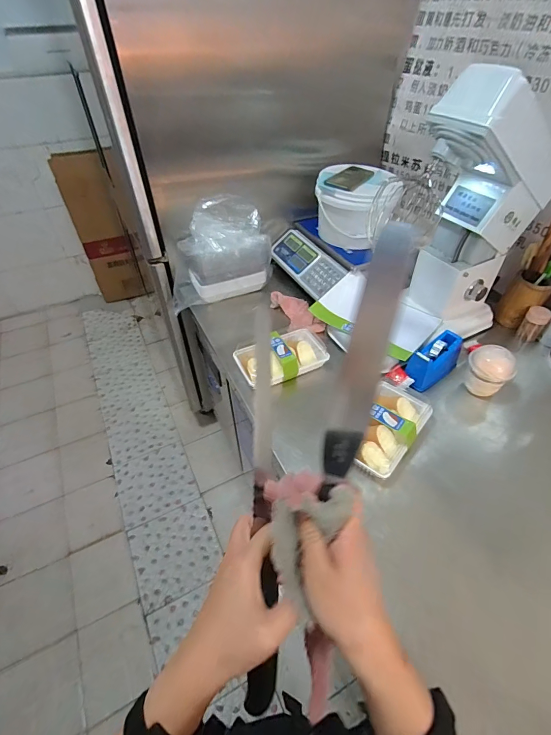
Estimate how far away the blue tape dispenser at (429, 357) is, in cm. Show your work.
Edge pixels: (411, 379), (462, 339)
True span ≈ 14.7 cm
Apparent span = √((462 - 411)² + (379 - 339)²) = 65 px
Focal length ≈ 360 px
Depth = focal length · true span / apparent span = 360 · 14.7 / 65 = 81.4 cm
